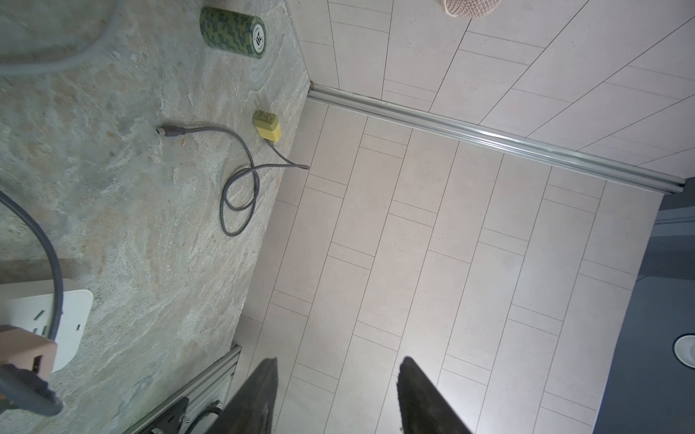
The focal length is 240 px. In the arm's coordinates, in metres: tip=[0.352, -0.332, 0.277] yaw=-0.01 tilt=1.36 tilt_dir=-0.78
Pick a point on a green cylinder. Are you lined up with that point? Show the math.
Green cylinder: at (232, 32)
Spot straight below the gripper: left of the picture
Offset right in the picture ~ 0.261 m
Offset up in the picture ~ -0.079 m
Picture right, in the arm's axes = (cos(yaw), sin(yaw)) = (cos(-0.01), sin(-0.01)) = (1.000, -0.010)
Picture up, in the arm's axes = (-sin(yaw), cos(yaw)) = (0.010, 1.000)
Move = offset right * picture right + offset up * picture up = 0.261 * (1.000, -0.010) + (-0.079) * (0.010, 1.000) = (0.260, -0.082) m
Target = tip + move = (0.352, -0.332) + (0.260, -0.082) = (0.612, -0.414) m
Length of the move = sqrt(0.260**2 + (-0.082)**2) = 0.273 m
Lined up (within 0.02 m)? 0.273 >= 0.02, so no
